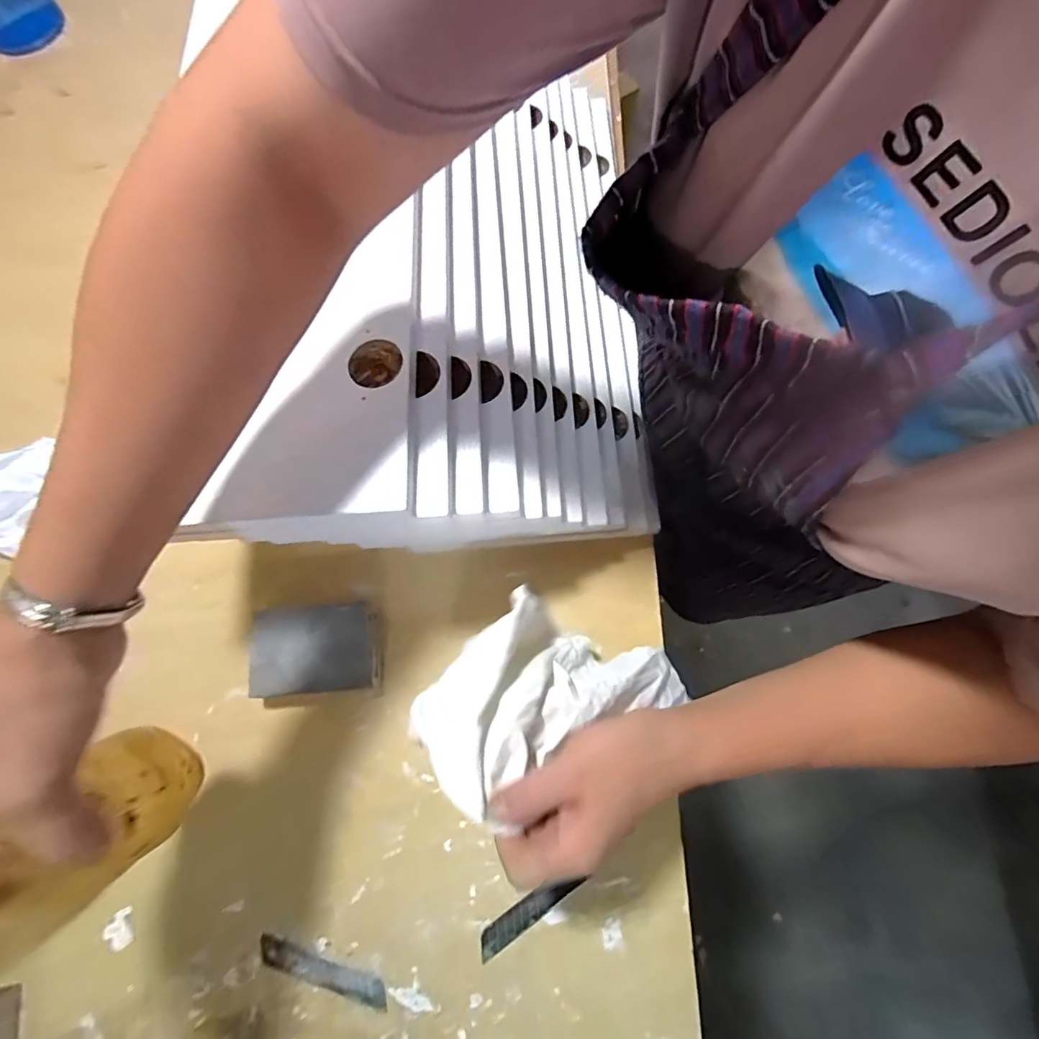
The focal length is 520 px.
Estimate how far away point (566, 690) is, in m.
0.316
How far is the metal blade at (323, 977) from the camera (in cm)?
37.3
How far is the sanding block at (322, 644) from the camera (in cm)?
43.0
